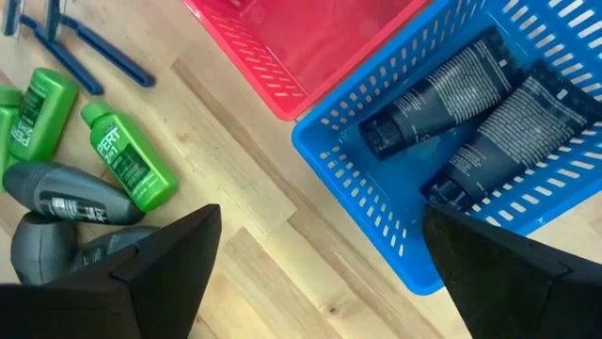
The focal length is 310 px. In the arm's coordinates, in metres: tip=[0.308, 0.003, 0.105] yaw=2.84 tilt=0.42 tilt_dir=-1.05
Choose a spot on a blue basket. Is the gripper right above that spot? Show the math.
Blue basket: pixel (377, 188)
Where the gripper would land: (355, 191)
Offset right in the image ≈ 0.009 m
Offset up in the image ≈ -0.003 m
Image right, in the arm's axes = (cos(yaw), sin(yaw)) = (cos(2.84), sin(2.84)) = (-0.955, 0.297)
Image up, in the arm's axes = (-sin(yaw), cos(yaw)) = (-0.297, -0.955)
Move = offset right * image right + offset up * image up = 0.009 * (-0.955, 0.297) + (-0.003) * (-0.297, -0.955) = (-0.008, 0.006) m
Target = tip + move = (0.308, 0.003) + (-0.008, 0.006) = (0.300, 0.009) m
Distance to move = sqrt((-0.008)^2 + 0.006^2) = 0.010 m
Lined up (within 0.02 m)? 0.010 < 0.02, so yes
